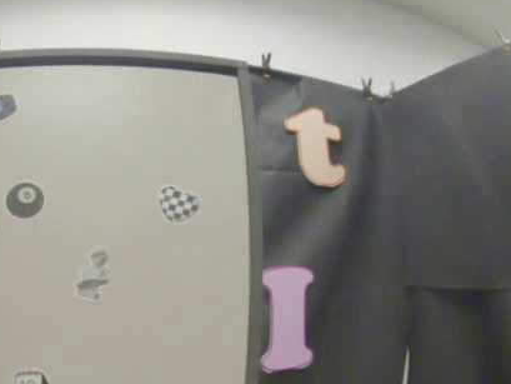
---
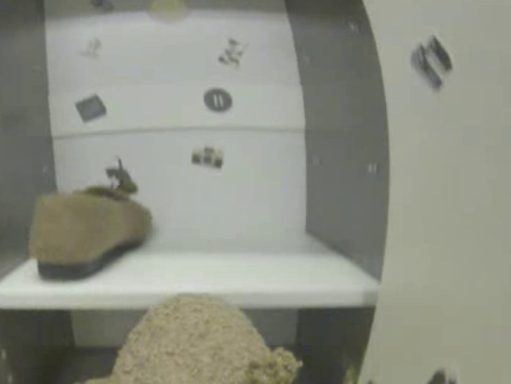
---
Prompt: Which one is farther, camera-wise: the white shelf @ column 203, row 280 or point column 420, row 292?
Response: The white shelf @ column 203, row 280

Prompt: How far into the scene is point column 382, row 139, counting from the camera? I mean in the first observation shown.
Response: 1364 millimetres

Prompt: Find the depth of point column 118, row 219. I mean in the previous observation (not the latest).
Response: 420 millimetres

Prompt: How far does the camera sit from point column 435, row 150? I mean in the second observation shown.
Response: 253 millimetres

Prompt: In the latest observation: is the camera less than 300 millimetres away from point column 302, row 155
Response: Nope

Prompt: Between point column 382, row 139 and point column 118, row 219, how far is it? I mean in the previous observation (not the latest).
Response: 1143 millimetres

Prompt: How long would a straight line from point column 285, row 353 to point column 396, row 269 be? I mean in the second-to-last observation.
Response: 478 millimetres

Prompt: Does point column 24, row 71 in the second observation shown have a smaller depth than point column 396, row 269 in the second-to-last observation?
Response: Yep

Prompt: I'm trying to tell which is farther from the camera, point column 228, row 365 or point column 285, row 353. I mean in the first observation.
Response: Point column 285, row 353

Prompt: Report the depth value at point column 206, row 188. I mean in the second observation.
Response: 548 millimetres

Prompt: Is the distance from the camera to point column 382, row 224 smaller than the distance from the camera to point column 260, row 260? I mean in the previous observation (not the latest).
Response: Nope

